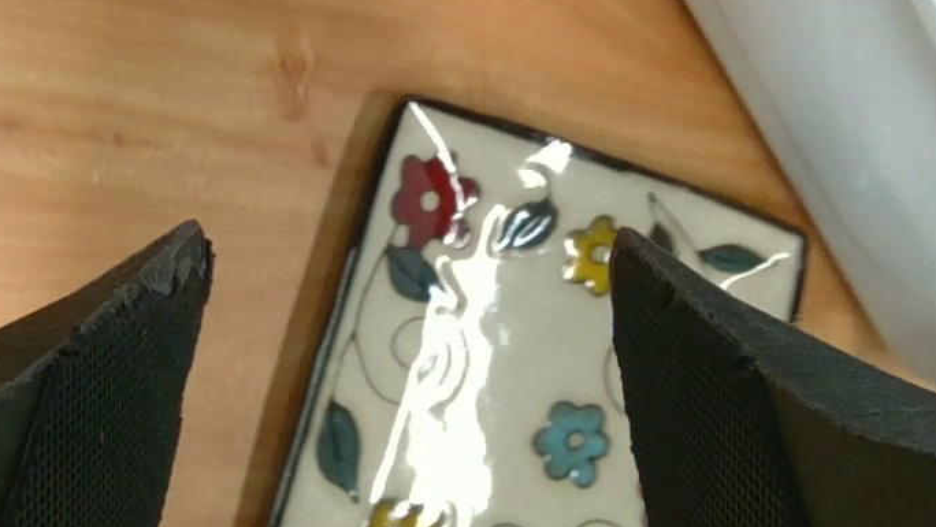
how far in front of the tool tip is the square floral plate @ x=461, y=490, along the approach About 4 cm
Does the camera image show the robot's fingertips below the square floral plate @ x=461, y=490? No
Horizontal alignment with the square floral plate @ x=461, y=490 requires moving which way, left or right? Right
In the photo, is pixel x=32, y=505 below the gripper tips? Yes
